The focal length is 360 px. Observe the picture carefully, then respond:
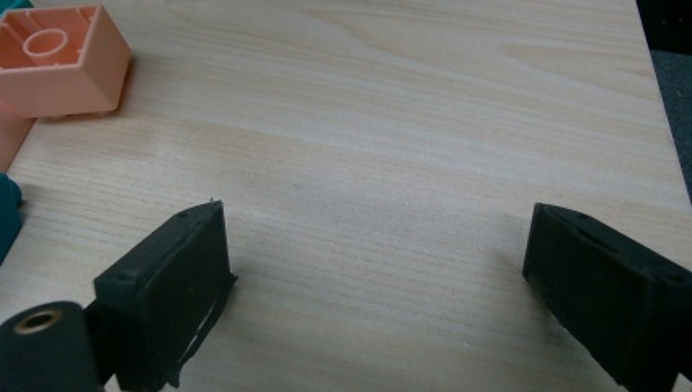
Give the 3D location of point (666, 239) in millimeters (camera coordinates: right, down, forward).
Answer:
(97, 13, 106)

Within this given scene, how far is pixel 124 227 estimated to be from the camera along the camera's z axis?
0.353 ft

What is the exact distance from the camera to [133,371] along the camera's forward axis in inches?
2.30

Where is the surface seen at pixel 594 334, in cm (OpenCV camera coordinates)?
(4.9, 2.7, 6.9)

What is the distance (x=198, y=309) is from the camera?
0.07 meters

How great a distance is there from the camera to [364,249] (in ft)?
0.34

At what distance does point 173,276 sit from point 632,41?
0.19 m

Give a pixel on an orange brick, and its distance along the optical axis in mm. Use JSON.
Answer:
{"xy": [57, 61], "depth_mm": 113}

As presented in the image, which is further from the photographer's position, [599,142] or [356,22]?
[356,22]

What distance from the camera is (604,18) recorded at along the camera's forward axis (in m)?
0.16

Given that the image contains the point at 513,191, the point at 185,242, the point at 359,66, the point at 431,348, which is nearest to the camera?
the point at 185,242

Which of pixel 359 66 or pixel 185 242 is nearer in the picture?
pixel 185 242

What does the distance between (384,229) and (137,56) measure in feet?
0.41

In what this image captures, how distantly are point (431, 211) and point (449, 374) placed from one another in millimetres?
46

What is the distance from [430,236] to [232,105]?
0.279 feet

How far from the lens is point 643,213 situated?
110 millimetres

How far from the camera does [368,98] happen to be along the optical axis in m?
0.13

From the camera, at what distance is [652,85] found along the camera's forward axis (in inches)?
5.36
